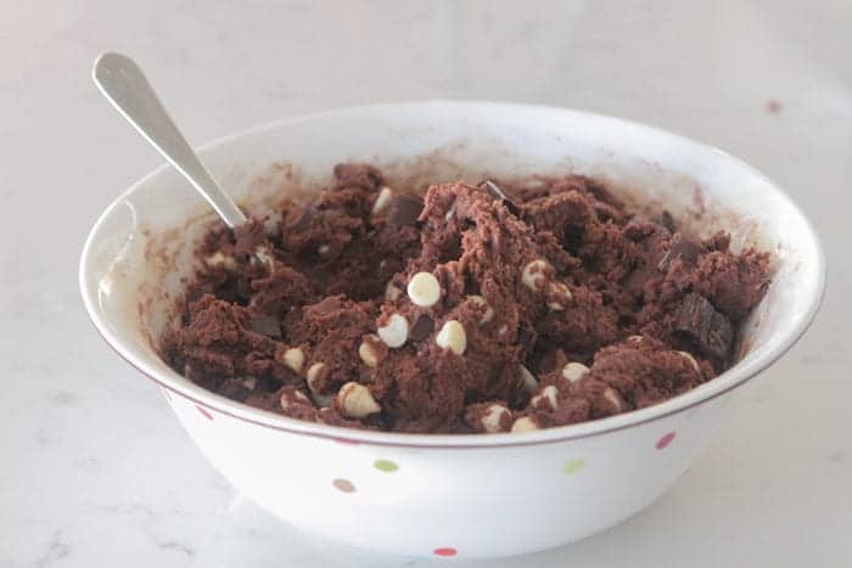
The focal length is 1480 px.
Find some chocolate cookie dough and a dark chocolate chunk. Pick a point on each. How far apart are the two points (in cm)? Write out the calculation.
Chocolate cookie dough: at (463, 305), depth ≈ 46.8 cm
Dark chocolate chunk: at (704, 326), depth ≈ 48.2 cm
Difference across the image ≈ 7.9 cm
Depth difference = 48.2 − 46.8 = 1.4 cm
Total distance = √(difference across the image² + depth difference²) = √(7.9² + 1.4²) = 8.0 cm
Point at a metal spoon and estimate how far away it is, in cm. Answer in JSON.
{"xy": [158, 128], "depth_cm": 51.7}
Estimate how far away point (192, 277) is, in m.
0.528
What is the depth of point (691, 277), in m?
0.497
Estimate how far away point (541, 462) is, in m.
0.407
